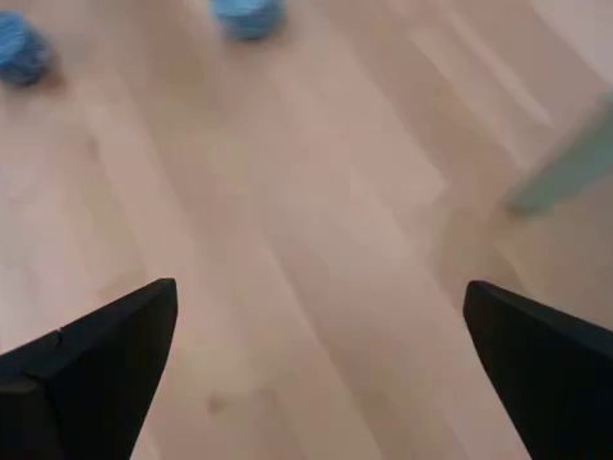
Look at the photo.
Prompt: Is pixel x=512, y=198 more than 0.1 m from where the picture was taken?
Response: Yep

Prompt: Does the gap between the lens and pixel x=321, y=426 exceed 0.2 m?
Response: Yep

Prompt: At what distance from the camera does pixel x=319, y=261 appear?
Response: 0.312 m

